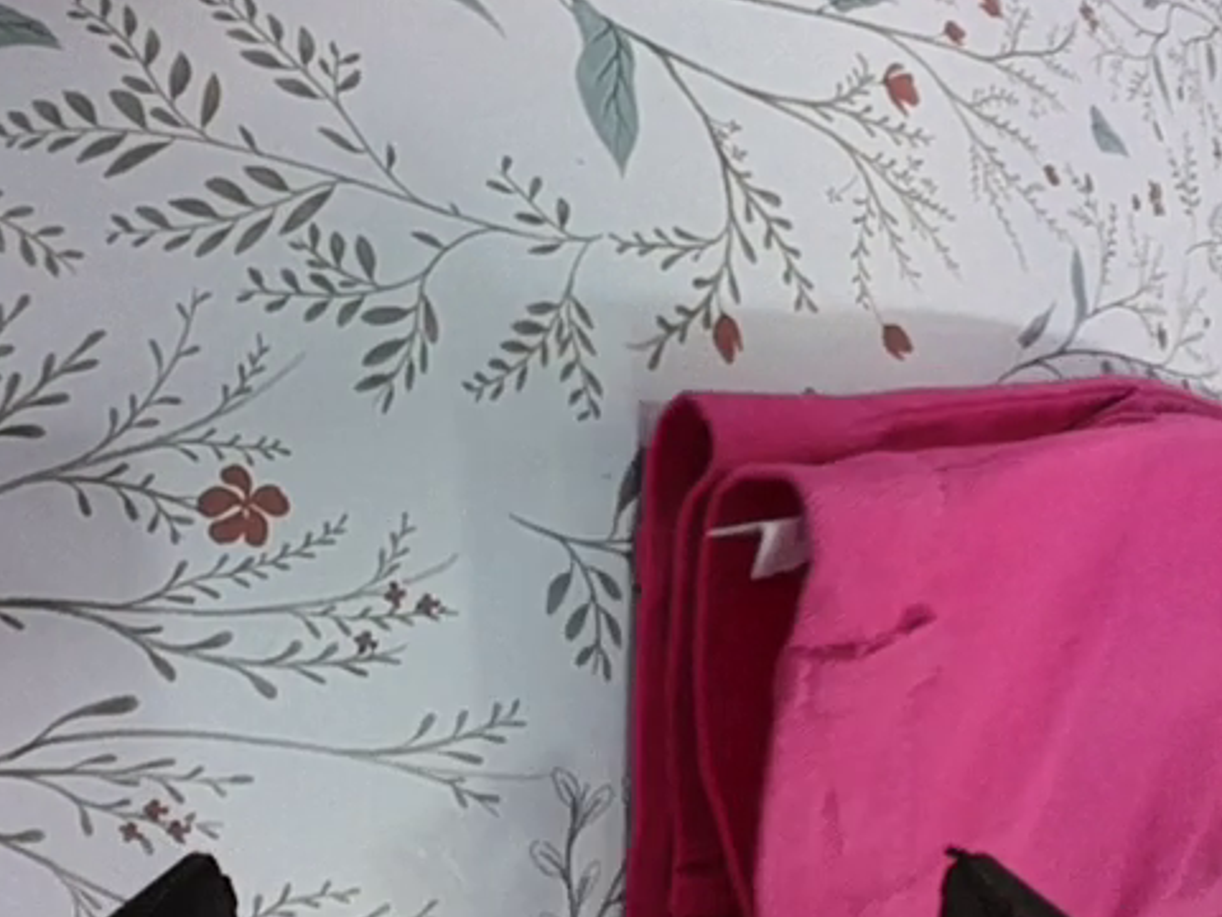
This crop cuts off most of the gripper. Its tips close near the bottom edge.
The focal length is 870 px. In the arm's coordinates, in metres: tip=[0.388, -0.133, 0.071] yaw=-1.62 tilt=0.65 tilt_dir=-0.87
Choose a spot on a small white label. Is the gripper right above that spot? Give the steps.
Small white label: pixel (767, 543)
Going straight down, the gripper lands at: (406, 742)
Error right in the image ≈ 0.065 m
Error up in the image ≈ 0.036 m
Image right, in the arm's axes = (cos(yaw), sin(yaw)) = (cos(-1.62), sin(-1.62)) = (-0.049, -0.999)
Image up, in the arm's axes = (-sin(yaw), cos(yaw)) = (0.999, -0.049)
Move = error right × image right + error up × image up = 0.065 × (-0.049, -0.999) + 0.036 × (0.999, -0.049) = (0.033, -0.067) m
Target = tip + move = (0.388, -0.133) + (0.033, -0.067) = (0.421, -0.200) m
Length of the move = √(0.033² + (-0.067)²) = 0.075 m
Lined up (within 0.02 m)? 0.075 ≥ 0.02, so no
